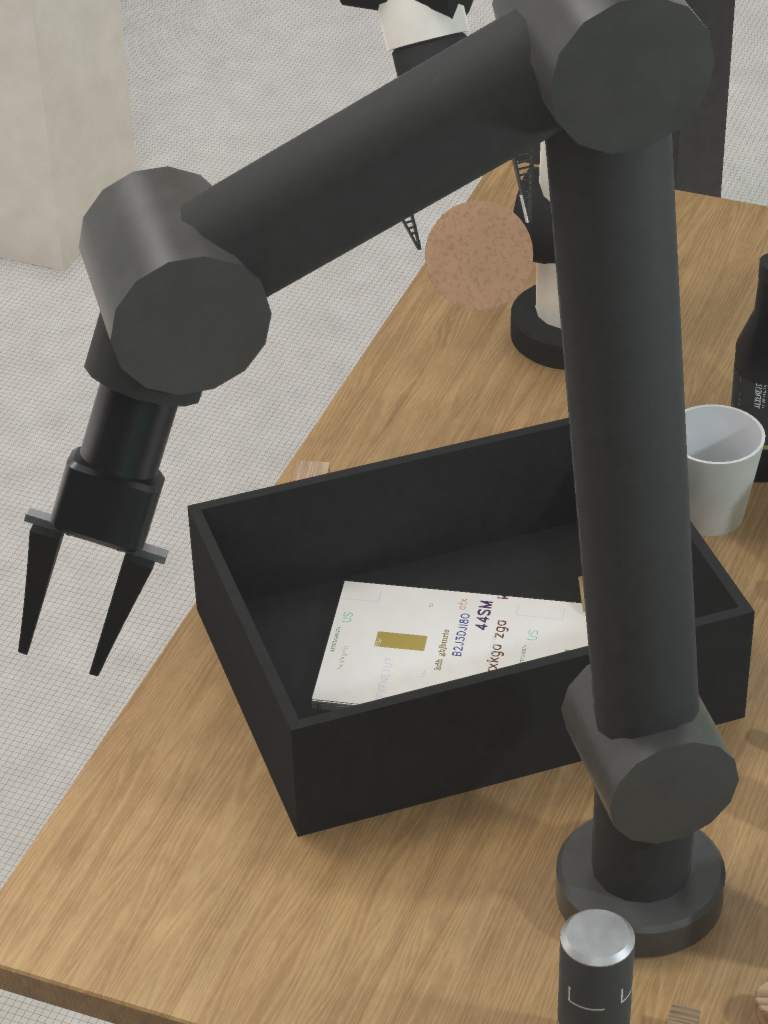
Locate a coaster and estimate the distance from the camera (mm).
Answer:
(479, 255), 2156 mm

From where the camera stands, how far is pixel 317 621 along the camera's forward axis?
7.323 feet

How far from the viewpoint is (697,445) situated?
2334mm

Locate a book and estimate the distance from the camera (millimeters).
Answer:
(433, 639), 2194 millimeters

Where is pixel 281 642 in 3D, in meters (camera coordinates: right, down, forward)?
(-0.091, 0.116, 2.211)

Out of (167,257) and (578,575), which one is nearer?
(167,257)

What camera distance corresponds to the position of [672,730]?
1808mm

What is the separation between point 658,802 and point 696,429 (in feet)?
1.909

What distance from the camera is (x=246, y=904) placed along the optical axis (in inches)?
77.79

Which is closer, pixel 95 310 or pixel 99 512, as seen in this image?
pixel 99 512

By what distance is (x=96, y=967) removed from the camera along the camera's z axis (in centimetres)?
192.9

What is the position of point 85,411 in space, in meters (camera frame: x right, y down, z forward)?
(-0.472, -0.159, 3.952)

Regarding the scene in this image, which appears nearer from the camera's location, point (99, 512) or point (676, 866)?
point (99, 512)

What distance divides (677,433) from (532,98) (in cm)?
28.7

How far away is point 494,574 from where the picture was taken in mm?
2277

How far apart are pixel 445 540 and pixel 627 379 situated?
71.0 cm

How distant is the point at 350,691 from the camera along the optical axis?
214.5 centimetres

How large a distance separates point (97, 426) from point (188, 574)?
2.059 m

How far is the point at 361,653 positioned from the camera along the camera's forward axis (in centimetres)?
218.2
